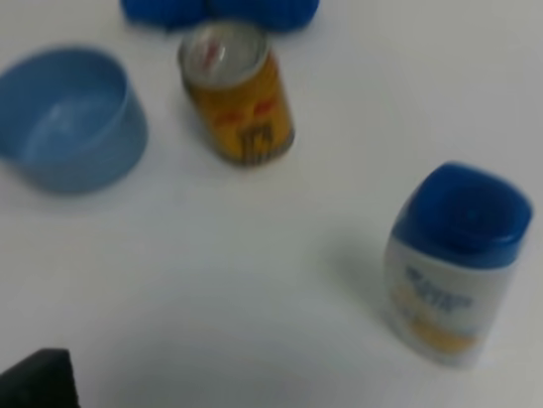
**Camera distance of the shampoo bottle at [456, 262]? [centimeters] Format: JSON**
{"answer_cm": 23.9}

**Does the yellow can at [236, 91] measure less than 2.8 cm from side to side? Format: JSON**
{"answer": false}

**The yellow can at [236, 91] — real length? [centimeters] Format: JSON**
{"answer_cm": 10.0}

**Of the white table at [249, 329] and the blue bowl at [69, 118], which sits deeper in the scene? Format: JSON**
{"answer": "blue bowl"}

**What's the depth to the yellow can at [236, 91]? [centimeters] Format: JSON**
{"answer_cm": 38.5}

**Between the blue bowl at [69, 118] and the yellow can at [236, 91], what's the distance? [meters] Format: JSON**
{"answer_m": 0.182}

